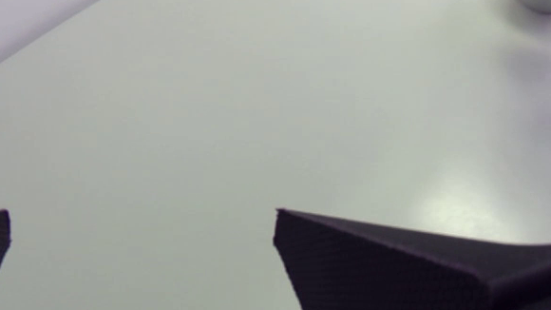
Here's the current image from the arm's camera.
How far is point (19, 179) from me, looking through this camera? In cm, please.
33.8
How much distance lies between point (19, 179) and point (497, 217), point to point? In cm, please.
39.5
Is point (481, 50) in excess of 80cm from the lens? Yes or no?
no
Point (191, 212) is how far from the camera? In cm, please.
30.8
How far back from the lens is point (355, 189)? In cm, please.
30.9
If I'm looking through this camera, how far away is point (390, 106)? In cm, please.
35.5
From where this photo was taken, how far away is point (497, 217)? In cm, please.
28.1
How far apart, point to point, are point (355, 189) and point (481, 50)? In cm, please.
20.7
